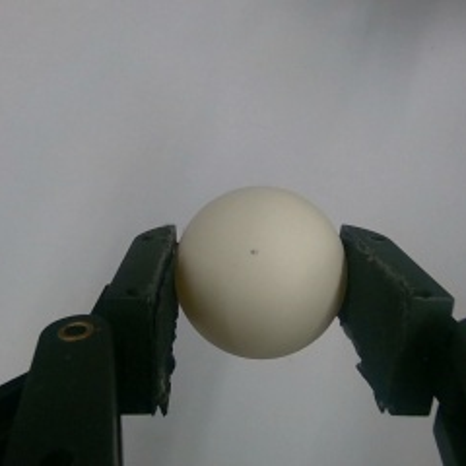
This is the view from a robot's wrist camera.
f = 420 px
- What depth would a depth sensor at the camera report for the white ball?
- 7 cm
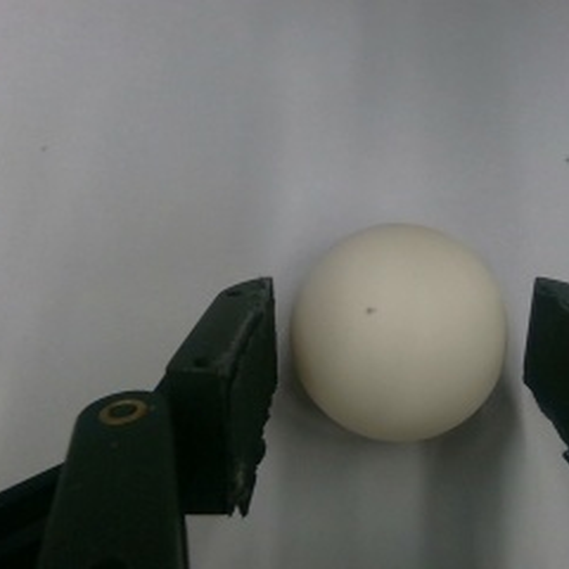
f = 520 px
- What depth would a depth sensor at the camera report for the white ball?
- 8 cm
